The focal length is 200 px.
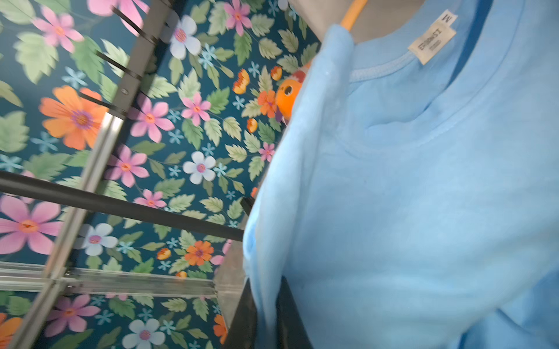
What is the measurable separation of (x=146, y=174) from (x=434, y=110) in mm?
555

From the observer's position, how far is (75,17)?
353 mm

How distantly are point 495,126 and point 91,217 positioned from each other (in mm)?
661

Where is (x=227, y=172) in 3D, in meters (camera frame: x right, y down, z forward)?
(-0.127, -0.011, 0.589)

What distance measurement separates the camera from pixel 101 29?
0.372 m

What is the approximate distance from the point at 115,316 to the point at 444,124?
2.260ft

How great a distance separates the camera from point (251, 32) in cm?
50.4

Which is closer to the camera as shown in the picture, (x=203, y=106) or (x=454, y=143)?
(x=454, y=143)

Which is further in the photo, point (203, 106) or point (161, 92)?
point (203, 106)

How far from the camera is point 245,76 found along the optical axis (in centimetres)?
53.2

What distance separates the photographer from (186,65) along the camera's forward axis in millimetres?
457

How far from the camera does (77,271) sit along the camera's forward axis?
47.8 centimetres

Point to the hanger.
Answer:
(354, 14)

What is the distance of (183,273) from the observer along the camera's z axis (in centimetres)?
62.4

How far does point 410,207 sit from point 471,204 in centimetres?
2.7

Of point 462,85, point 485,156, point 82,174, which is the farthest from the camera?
point 82,174

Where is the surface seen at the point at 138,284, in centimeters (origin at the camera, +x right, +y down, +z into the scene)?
(-36.5, 28.2, 54.4)

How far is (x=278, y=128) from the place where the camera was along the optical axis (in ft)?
2.046
